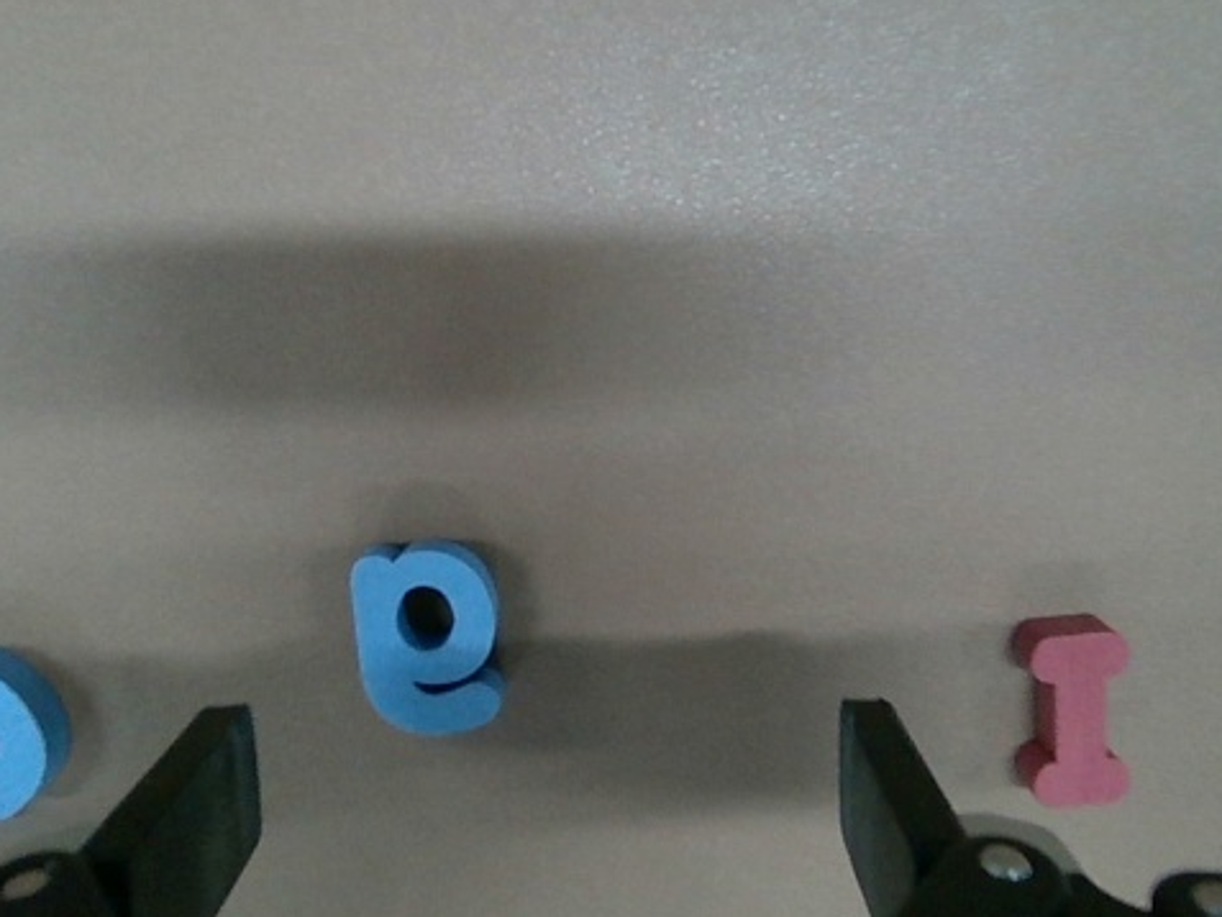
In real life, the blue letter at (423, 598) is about three centimetres long.
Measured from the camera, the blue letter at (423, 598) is seventeen centimetres away.
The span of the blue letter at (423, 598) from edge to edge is two centimetres.
